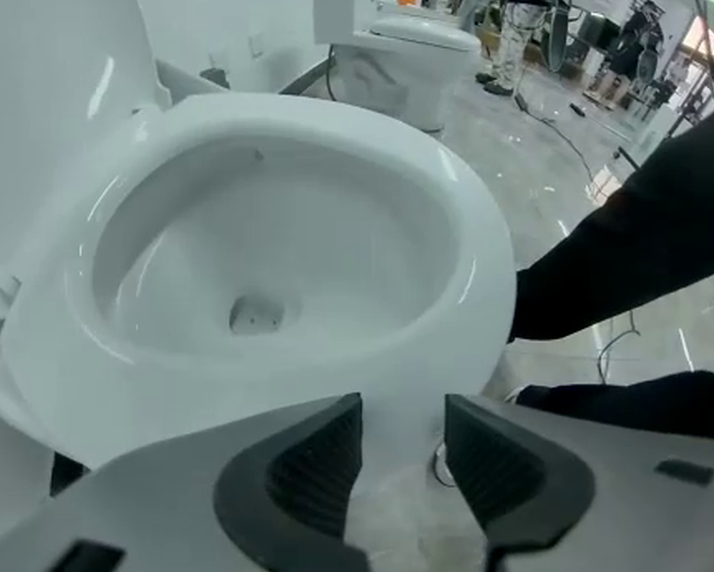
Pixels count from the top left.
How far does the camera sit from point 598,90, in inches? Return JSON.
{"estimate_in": 67.9}

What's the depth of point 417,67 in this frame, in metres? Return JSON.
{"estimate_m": 0.755}

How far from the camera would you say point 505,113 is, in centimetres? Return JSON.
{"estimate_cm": 119.6}

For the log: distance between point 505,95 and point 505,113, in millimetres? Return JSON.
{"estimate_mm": 388}

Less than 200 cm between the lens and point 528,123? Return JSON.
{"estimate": true}

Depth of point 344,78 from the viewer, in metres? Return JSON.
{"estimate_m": 0.954}

